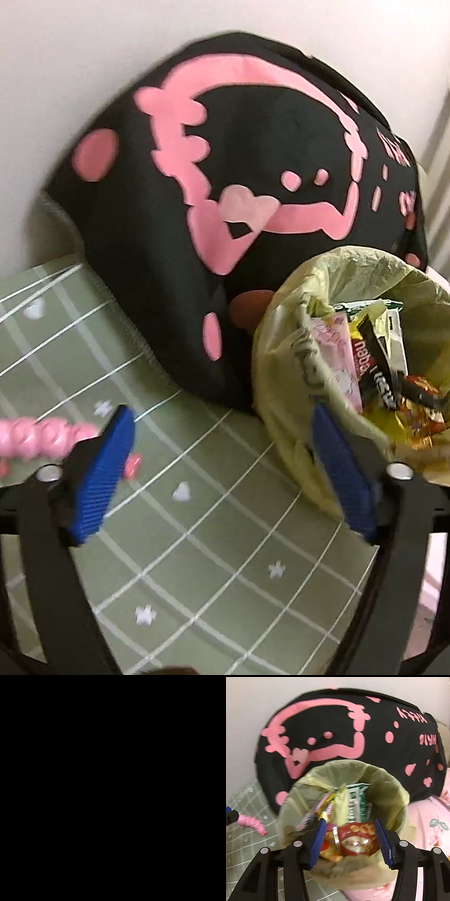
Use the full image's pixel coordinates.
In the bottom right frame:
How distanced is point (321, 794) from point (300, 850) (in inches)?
7.38

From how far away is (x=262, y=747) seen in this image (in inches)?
10.03

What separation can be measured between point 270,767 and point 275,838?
179mm

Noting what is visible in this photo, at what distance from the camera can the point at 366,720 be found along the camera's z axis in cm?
28.7

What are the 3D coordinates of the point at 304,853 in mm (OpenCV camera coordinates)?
(-24, 44, 71)

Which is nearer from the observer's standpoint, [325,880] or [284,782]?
[325,880]

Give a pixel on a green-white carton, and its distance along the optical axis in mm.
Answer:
[358,804], 224 mm

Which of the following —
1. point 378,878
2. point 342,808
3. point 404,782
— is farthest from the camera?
point 404,782

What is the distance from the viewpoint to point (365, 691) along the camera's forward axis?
31.0cm

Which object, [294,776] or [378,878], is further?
[294,776]

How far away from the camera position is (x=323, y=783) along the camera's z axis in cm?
25.2

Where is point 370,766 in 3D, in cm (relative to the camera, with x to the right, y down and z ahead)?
(5.9, -4.3, 21.4)

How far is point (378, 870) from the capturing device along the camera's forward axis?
105 mm

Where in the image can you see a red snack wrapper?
(356,841)

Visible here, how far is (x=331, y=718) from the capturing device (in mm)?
262

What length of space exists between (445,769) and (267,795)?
0.91 meters

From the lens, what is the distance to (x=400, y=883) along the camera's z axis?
3.9 centimetres

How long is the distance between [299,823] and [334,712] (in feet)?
0.89

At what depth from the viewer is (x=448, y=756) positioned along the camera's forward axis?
784mm
